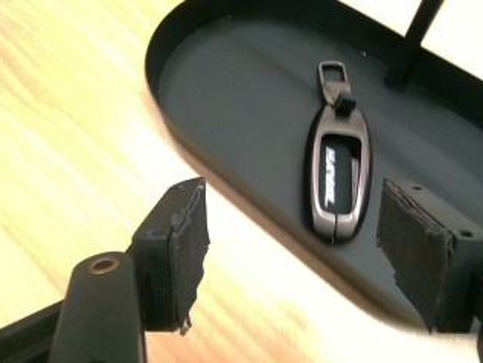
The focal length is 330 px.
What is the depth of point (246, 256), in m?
0.19
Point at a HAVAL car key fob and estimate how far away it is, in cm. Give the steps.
Pixel: (337, 153)
Opposite edges: (307, 151), (371, 151)
Size in pixels = 371 - 307 = 64 px
Real size ~ 3.9 cm
Depth = focal length * real size / size in pixels = 330 * 3.9 / 64 = 20.1 cm
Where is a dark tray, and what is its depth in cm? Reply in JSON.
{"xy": [236, 51], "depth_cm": 26.1}
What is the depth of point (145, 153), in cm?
22.2
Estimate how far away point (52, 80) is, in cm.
24.7
